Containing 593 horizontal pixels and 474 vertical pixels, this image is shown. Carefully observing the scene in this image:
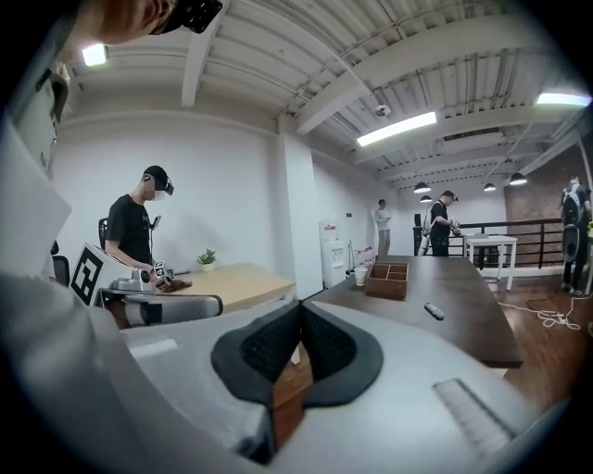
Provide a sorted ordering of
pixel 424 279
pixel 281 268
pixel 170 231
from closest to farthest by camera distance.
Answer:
pixel 424 279
pixel 170 231
pixel 281 268

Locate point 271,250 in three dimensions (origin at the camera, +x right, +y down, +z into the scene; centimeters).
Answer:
(-35.7, 22.2, 186.1)

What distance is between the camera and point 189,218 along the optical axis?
1249mm

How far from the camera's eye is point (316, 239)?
6.708 ft

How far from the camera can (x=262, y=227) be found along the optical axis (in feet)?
5.848

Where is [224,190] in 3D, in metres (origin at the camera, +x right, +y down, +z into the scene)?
(-0.857, -0.511, 1.479)

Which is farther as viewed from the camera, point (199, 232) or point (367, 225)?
point (367, 225)

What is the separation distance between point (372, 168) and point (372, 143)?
1.572 metres

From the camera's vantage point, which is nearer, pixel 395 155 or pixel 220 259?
pixel 220 259

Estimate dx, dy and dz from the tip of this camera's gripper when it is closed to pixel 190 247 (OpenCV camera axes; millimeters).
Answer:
(-1125, 90, 1146)

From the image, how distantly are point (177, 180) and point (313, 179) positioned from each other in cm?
176.8

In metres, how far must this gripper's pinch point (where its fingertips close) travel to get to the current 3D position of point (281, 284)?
0.804

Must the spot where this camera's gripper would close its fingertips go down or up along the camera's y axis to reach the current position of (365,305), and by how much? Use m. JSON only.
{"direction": "down", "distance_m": 0.249}

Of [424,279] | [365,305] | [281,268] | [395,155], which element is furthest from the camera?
[395,155]

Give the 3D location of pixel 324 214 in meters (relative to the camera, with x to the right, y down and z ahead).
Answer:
(0.490, -0.367, 2.547)

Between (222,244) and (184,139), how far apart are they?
4.334 feet

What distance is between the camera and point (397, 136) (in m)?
2.133

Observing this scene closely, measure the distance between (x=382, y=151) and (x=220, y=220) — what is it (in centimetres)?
328.4

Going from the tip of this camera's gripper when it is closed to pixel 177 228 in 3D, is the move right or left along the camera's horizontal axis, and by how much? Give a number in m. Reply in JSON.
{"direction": "left", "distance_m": 1.233}

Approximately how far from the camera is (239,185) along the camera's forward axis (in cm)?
159.0

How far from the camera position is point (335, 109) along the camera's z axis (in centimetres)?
138.4

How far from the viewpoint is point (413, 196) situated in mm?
4753

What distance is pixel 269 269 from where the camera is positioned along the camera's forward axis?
182.9cm

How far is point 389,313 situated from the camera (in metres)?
0.433

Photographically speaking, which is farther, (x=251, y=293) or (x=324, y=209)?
(x=324, y=209)

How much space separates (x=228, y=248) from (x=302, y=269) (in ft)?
3.264

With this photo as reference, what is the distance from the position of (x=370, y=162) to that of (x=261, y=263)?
13.021 feet
